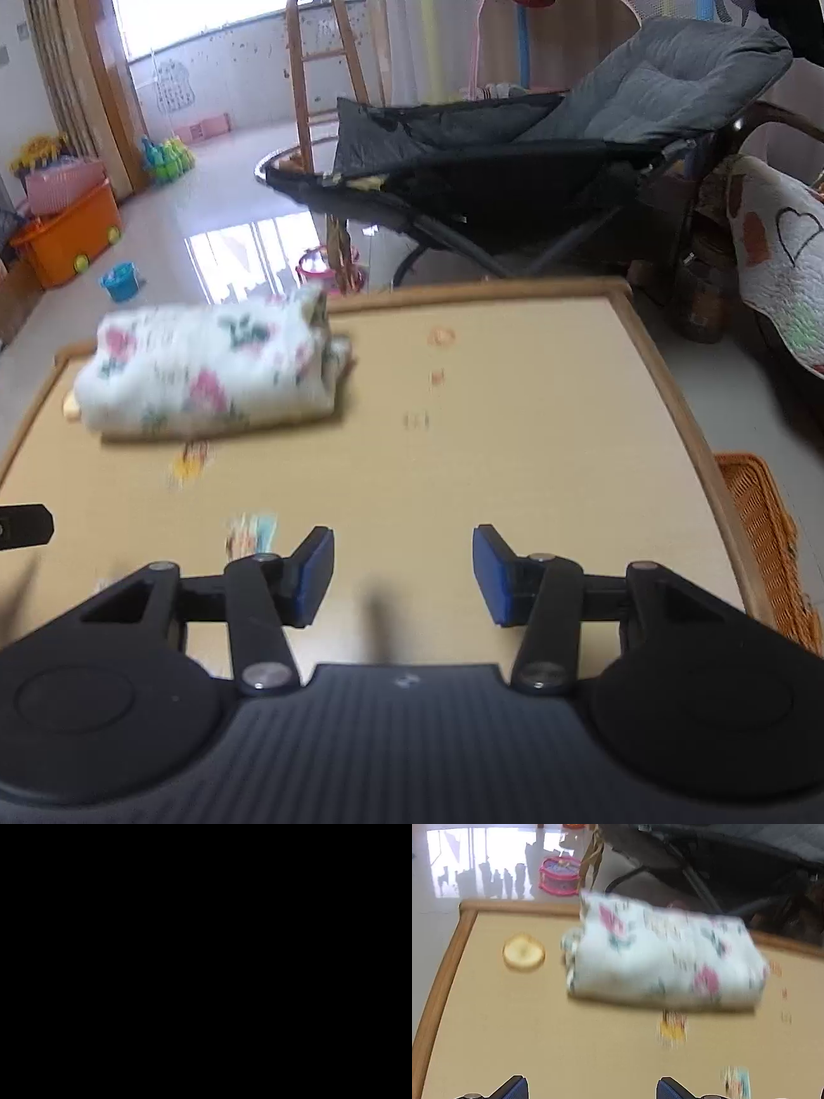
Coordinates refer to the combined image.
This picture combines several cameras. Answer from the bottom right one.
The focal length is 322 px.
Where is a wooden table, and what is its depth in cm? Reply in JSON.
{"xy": [556, 1044], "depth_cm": 23.4}
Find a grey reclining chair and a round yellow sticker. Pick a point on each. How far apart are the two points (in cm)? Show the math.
Grey reclining chair: at (749, 830), depth ≈ 85.3 cm
Round yellow sticker: at (523, 956), depth ≈ 27.6 cm
Offset across the image ≈ 78.5 cm
Depth offset = 85.3 − 27.6 = 57.7 cm
Straight-line distance = √(offset across the image² + depth offset²) = √(78.5² + 57.7²) = 97.4 cm
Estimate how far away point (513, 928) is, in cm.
30.2
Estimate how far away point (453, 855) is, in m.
1.271
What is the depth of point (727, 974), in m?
0.251
